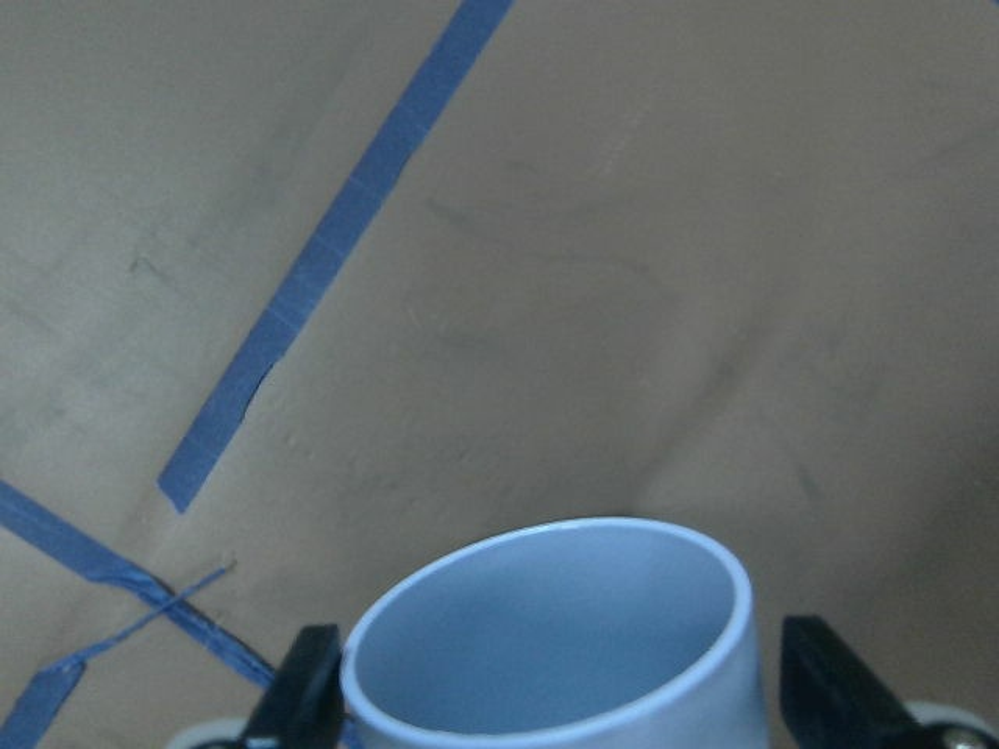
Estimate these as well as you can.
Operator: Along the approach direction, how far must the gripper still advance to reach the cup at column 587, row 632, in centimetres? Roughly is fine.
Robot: 1 cm.
